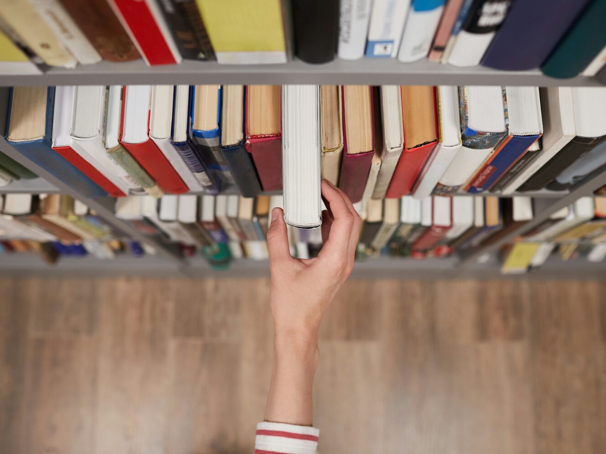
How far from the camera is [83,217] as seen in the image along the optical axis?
3.78 feet

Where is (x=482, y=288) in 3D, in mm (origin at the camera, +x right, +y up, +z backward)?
(816, -280, -1935)

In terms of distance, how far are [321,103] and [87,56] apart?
32 centimetres

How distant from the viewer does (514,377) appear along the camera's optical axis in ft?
6.11

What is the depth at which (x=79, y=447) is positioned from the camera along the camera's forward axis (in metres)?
1.86

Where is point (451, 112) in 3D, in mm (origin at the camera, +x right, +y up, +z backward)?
(234, 180, -670)

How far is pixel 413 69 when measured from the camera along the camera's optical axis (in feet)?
1.69

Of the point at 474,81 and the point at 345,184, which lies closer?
the point at 474,81

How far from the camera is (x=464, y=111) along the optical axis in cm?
66

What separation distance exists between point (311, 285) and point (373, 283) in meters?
1.36

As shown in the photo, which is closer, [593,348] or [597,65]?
[597,65]

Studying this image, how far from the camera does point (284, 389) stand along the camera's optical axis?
0.62 metres

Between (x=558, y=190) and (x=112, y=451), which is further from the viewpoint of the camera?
(x=112, y=451)

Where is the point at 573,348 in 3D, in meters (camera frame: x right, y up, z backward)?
(1.21, -0.54, -1.88)

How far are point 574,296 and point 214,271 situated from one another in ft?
5.34

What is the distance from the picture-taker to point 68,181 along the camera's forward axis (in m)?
0.82

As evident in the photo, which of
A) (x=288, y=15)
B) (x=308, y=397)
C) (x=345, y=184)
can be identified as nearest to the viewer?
(x=288, y=15)

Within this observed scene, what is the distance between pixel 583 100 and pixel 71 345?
6.88 ft

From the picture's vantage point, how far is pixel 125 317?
1.96 meters

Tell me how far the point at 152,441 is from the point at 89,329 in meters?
0.57

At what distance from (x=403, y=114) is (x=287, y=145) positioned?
21 cm

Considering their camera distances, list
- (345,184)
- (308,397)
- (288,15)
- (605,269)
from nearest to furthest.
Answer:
(288,15) < (308,397) < (345,184) < (605,269)

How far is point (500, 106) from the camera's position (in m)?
0.65
